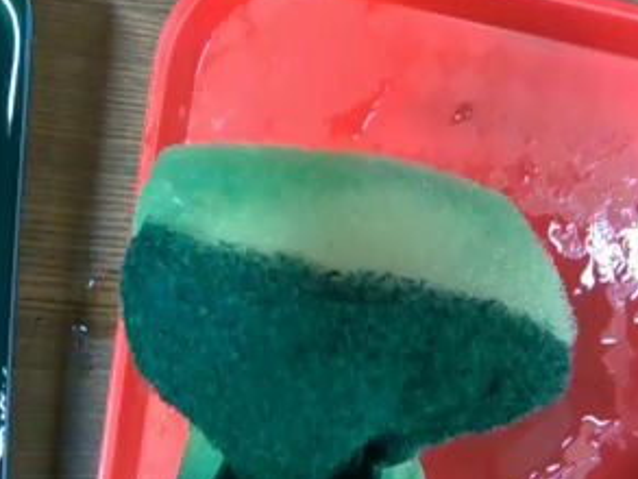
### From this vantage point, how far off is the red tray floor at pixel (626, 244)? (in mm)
272 mm

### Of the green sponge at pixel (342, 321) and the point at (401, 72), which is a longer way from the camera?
The point at (401, 72)

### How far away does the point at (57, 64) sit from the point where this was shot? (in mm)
214 mm

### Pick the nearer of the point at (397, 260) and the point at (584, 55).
The point at (397, 260)

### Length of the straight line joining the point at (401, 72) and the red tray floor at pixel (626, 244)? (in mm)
112 mm

